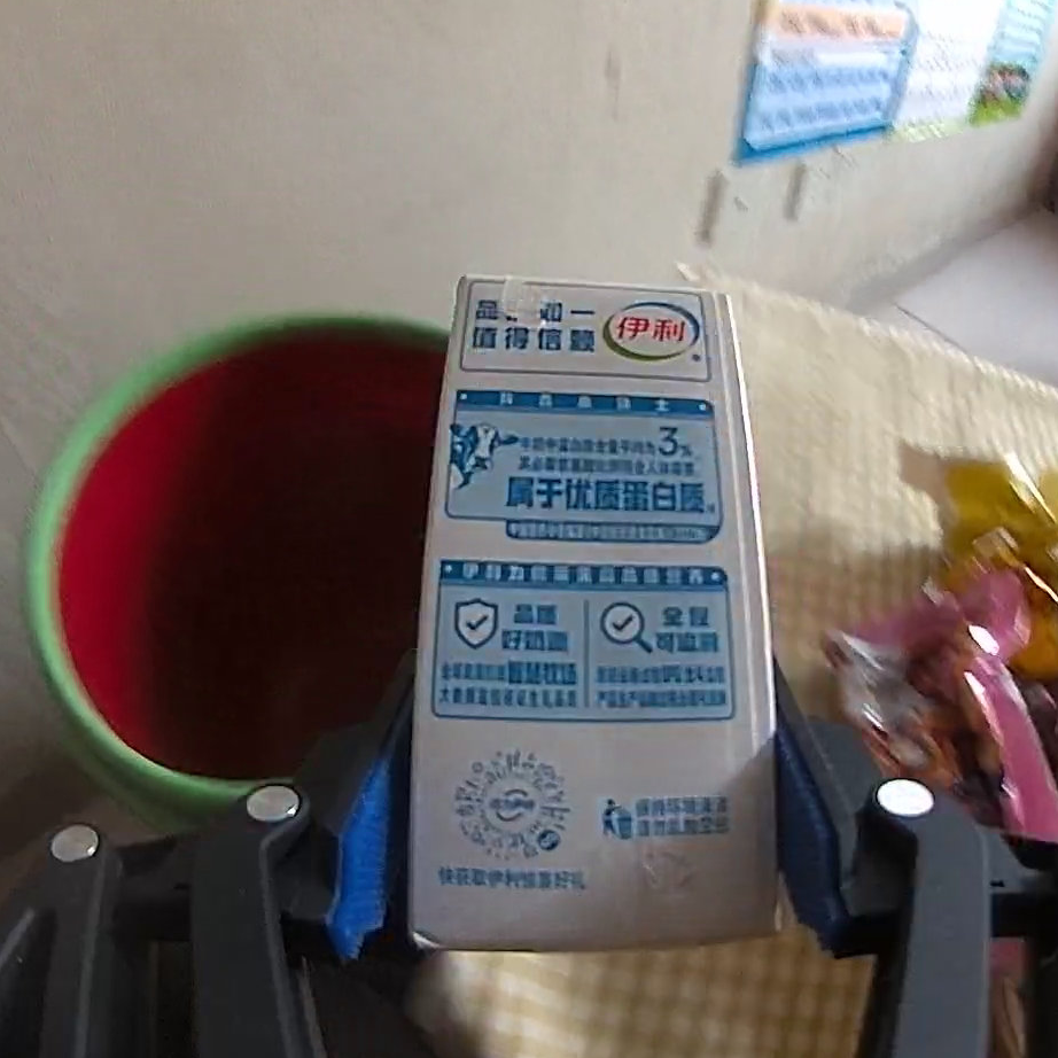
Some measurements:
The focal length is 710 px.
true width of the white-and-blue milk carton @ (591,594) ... 50 mm
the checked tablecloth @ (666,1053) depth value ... 160 mm
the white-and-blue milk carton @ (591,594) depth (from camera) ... 100 mm
